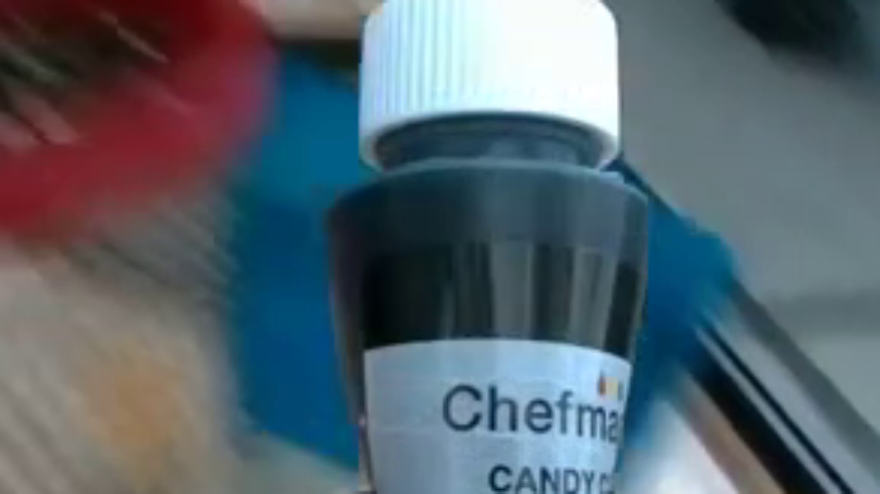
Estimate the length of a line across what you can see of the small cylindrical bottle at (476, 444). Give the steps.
True size ≈ 2.4 cm
Edge pixels: (363, 444), (619, 444)
Size in the image = 619 - 363 = 256 px
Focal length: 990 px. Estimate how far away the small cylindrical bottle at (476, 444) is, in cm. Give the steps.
Depth = focal length · true size / size in the image = 990 · 2.4 / 256 = 9.3 cm
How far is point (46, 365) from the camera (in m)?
0.190
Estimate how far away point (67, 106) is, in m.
0.179
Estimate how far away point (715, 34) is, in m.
3.428
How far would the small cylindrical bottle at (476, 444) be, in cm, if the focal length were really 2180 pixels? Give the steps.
Depth = focal length · true size / size in the image = 2180 · 2.4 / 256 = 20.4 cm
